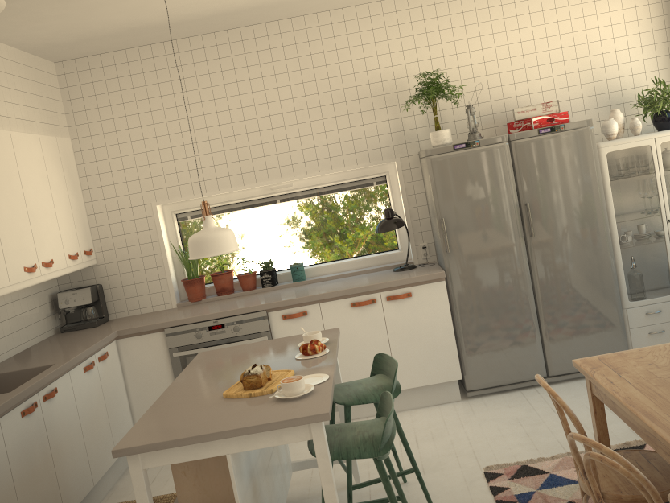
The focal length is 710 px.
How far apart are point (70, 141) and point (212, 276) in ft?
4.78

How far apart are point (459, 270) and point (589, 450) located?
8.13 feet

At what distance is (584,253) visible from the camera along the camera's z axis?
4819mm

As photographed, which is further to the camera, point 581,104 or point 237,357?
point 581,104

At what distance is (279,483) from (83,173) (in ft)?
9.93

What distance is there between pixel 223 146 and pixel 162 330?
4.68 ft

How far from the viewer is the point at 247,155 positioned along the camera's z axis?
17.5ft

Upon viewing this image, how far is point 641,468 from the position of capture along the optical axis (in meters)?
2.63

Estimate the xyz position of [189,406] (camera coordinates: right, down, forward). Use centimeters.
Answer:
(-60, 64, 297)

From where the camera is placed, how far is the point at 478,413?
15.4 ft

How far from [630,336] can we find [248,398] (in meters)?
3.15

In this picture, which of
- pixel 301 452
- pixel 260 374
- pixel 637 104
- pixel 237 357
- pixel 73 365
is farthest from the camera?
pixel 637 104

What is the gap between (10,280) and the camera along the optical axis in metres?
4.13

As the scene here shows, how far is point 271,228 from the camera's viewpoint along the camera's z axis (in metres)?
5.57

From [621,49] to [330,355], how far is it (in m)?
3.41

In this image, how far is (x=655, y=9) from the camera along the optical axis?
513cm

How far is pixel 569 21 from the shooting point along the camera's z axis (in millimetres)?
5160

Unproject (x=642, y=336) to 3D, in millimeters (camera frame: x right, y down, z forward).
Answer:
(2135, 592, 4927)

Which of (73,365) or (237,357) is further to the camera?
(73,365)

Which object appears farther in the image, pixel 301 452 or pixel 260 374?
pixel 301 452

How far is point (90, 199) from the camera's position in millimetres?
5412

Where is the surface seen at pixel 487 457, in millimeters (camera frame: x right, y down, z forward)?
(852, 1146, 3986)

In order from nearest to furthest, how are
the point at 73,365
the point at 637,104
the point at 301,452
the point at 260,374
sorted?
the point at 260,374
the point at 73,365
the point at 301,452
the point at 637,104
